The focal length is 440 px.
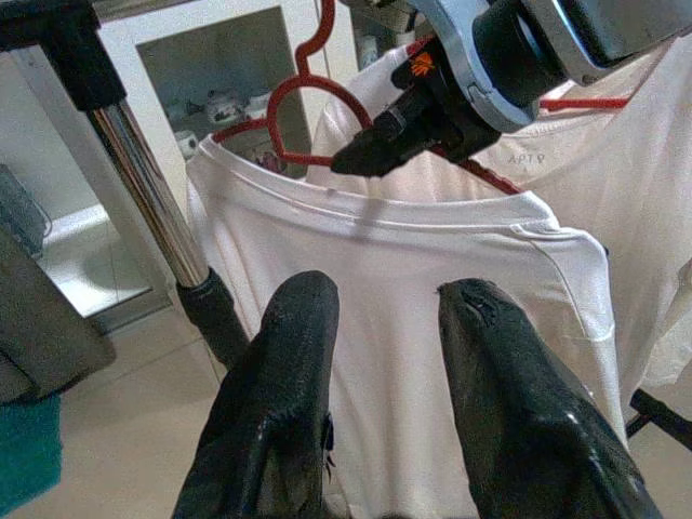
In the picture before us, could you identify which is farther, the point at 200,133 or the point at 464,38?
the point at 200,133

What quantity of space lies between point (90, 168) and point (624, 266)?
3.563 ft

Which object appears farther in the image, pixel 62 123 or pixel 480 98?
pixel 62 123

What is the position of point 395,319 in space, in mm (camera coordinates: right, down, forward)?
(34, 47, 344)

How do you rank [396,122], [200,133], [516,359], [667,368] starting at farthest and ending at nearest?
[200,133]
[667,368]
[396,122]
[516,359]

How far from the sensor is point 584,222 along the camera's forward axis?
16.48 inches

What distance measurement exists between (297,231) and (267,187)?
42 millimetres

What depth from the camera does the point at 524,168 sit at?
40.2 centimetres

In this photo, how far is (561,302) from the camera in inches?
11.05

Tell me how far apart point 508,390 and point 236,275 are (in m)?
0.376

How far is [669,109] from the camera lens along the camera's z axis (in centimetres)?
33.5

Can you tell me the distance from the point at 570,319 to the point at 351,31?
0.715 m

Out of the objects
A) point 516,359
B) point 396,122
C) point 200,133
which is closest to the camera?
point 516,359

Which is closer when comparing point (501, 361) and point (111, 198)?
point (501, 361)

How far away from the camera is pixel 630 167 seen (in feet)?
1.221

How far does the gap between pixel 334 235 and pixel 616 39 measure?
0.209m

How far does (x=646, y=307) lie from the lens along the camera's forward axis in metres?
0.448

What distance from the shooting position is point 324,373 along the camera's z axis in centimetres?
7.3

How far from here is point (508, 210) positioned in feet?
0.836

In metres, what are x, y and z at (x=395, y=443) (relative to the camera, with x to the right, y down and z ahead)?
(0.043, 0.184, 0.437)

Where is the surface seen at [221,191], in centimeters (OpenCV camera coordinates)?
(-11.3, -5.8, 38.3)

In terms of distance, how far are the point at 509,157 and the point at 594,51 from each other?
0.770 ft

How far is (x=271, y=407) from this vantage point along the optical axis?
61mm
